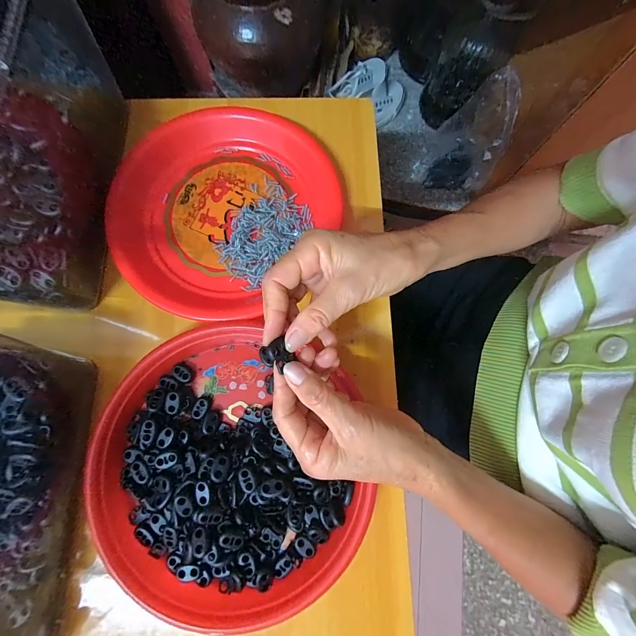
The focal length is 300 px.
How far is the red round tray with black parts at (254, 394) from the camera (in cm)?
26.6
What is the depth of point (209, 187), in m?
0.302
